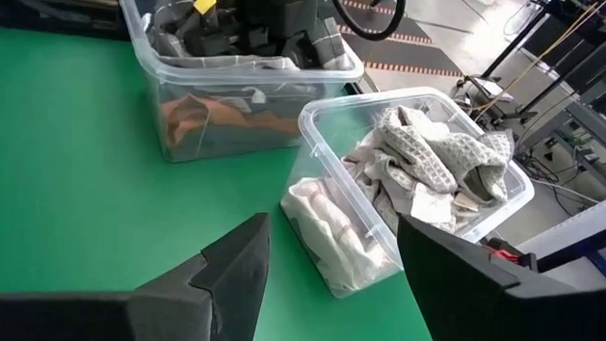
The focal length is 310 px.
how far away is pixel column 592, row 103 from the camera in this shot
Answer: Around 2.243 m.
how far away is pixel column 70, row 39 from the camera in this shot
Answer: Around 0.406 m.
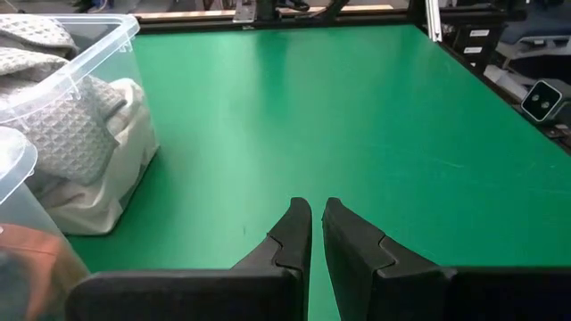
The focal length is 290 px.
how far away is pixel column 315, row 127 from the camera in this shot
Answer: Around 0.406 m.
how far away is pixel column 367, row 91 from the camera in this shot
Answer: Around 0.477 m.
